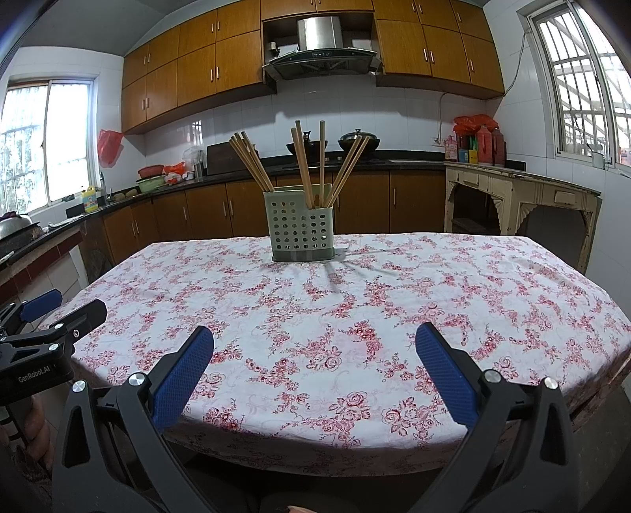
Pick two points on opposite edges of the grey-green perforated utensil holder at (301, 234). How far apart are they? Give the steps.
Actual size ≈ 12.7 cm
Edge pixels: (268, 226), (332, 221)
Size in pixels = √((332 - 268)² + (226 - 221)²) = 64 px
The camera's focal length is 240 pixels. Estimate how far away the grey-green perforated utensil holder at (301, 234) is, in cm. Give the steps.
Distance from the camera = focal length × actual size / size in pixels = 240 × 12.7 / 64 = 47.6 cm
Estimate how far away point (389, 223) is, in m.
1.635
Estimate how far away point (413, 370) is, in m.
0.220
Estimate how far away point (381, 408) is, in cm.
18.4
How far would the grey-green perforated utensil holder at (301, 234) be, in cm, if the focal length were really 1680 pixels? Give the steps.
Distance from the camera = focal length × actual size / size in pixels = 1680 × 12.7 / 64 = 333.4 cm
